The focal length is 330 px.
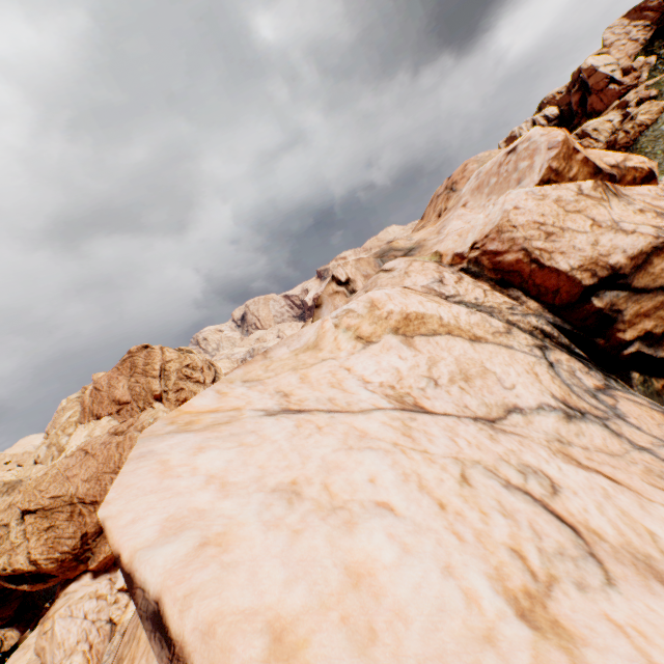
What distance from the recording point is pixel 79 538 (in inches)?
1682

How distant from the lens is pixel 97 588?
43.1 meters

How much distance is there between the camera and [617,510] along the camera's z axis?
489 centimetres

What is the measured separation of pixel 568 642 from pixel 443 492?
1626mm

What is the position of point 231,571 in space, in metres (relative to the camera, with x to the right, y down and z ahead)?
(-0.80, 1.90, 2.64)

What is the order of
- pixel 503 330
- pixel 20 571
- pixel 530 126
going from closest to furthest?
pixel 503 330, pixel 20 571, pixel 530 126

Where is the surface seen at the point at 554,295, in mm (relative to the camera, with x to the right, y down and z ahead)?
(7771, -1286, 11594)

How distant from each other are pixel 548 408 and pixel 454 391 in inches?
91.2

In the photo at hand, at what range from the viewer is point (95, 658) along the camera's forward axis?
38.8 metres

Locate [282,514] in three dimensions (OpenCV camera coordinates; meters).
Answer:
(-0.49, 1.80, 3.28)

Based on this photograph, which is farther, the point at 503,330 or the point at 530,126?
the point at 530,126

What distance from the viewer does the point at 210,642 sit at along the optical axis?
2.21 m

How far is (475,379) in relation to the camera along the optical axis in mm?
7980

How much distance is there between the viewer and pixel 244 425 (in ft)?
16.4

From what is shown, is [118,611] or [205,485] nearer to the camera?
[205,485]

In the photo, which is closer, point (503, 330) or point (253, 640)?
point (253, 640)

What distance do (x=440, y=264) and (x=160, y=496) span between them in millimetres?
13070

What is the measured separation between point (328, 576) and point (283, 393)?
3895 millimetres

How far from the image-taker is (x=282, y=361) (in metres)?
7.71

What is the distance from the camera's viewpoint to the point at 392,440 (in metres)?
4.96

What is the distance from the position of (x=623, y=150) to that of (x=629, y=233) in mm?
57841

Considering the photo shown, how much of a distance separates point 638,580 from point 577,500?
123 centimetres

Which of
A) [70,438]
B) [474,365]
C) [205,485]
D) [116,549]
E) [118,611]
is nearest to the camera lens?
[116,549]
